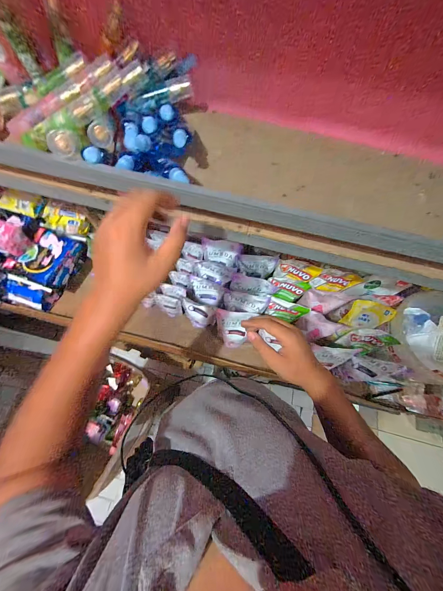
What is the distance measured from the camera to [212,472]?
0.258 meters

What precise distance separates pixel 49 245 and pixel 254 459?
32.18 inches

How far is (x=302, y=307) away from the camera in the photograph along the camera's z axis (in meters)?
0.629

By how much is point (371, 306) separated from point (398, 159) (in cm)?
38.1

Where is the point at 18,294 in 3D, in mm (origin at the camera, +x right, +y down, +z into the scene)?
(-675, -3, 736)

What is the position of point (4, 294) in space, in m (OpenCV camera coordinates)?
(-0.707, -0.005, 0.723)

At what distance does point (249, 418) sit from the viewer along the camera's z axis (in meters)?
0.328

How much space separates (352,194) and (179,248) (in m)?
0.580

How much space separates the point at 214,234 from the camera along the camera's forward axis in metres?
0.691

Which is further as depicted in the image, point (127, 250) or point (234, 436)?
point (234, 436)

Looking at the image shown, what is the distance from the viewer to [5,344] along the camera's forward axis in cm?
90.1

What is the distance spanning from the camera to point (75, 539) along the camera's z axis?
0.705ft

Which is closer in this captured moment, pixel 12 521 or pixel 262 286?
pixel 12 521

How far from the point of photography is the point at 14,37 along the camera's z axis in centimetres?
43.6

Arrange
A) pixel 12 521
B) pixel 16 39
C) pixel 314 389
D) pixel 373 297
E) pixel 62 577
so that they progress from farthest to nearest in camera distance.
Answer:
pixel 373 297, pixel 16 39, pixel 314 389, pixel 12 521, pixel 62 577

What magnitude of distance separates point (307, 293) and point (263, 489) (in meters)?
0.585

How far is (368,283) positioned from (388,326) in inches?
5.63

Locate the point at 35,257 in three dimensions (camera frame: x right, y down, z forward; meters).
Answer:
(-0.578, -0.119, 0.690)

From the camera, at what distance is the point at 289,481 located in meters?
0.215

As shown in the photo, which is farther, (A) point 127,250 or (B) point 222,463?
(B) point 222,463

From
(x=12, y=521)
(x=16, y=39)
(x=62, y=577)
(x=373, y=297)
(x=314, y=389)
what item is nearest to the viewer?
(x=62, y=577)

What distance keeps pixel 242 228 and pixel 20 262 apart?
27.90 inches

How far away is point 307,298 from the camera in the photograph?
2.380ft
